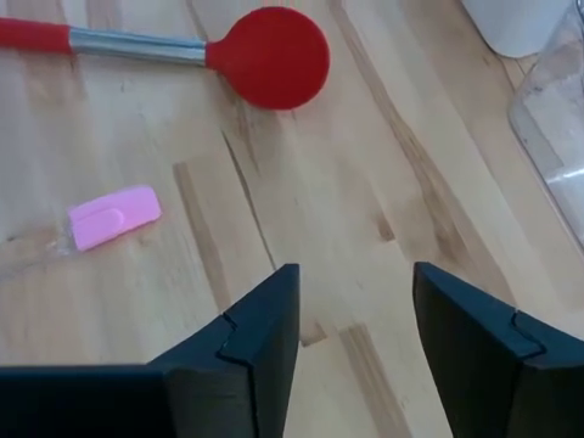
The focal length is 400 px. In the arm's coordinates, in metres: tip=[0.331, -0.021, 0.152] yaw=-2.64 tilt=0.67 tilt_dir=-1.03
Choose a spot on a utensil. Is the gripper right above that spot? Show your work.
Utensil: pixel (270, 55)
Where the gripper would land: (348, 318)
Gap right in the picture ≈ -0.055 m
Gap up in the picture ≈ 0.179 m
Picture right, in the arm's axes = (cos(yaw), sin(yaw)) = (cos(-2.64), sin(-2.64)) = (-0.877, -0.481)
Picture up, in the arm's axes = (-sin(yaw), cos(yaw)) = (0.481, -0.877)
Move = gap right * picture right + gap up * picture up = -0.055 * (-0.877, -0.481) + 0.179 * (0.481, -0.877) = (0.134, -0.131) m
Goal = tip + move = (0.331, -0.021) + (0.134, -0.131) = (0.465, -0.152) m
Length of the move = sqrt(0.134^2 + (-0.131)^2) = 0.187 m
Lined up (within 0.02 m)? 0.187 >= 0.02, so no
